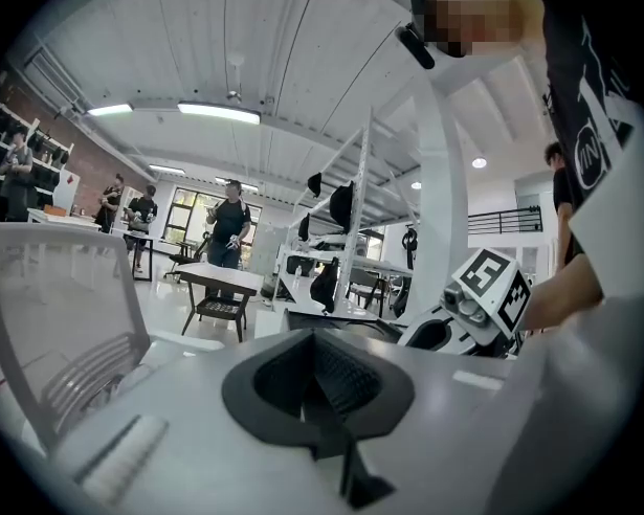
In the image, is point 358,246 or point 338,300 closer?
point 338,300

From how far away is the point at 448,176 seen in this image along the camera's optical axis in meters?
0.71

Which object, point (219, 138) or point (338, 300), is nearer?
point (338, 300)

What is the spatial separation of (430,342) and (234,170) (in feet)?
14.73

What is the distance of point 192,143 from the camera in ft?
7.60

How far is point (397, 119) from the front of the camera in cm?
131.1

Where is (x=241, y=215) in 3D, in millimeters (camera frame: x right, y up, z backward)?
(-1124, 592, -1996)

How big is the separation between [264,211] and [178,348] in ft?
16.90

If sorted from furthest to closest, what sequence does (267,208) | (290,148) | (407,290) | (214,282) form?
(267,208) → (290,148) → (407,290) → (214,282)

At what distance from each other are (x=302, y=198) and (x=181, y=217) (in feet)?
15.31

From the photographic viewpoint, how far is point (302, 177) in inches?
142.43

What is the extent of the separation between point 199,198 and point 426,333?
6.04 meters

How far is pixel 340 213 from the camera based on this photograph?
77.0 cm

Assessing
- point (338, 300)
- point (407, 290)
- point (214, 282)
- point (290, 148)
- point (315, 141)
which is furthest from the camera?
point (290, 148)

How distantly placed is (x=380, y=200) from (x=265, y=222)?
4697 millimetres

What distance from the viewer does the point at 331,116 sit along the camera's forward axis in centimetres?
172.7

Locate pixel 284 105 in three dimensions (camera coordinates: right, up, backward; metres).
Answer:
(-0.485, 2.079, -1.579)

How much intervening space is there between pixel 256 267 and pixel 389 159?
15.926 feet

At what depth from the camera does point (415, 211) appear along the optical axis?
1.00 meters

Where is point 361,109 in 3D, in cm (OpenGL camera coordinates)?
(53.6, 187.1, -151.5)

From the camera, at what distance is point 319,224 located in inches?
76.93

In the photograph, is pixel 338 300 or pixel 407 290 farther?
pixel 407 290

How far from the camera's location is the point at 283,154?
277.0cm
